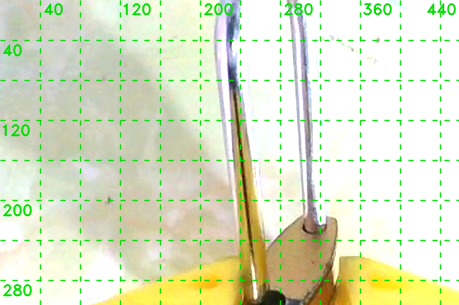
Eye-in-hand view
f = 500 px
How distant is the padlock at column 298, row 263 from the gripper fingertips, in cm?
0.8 cm
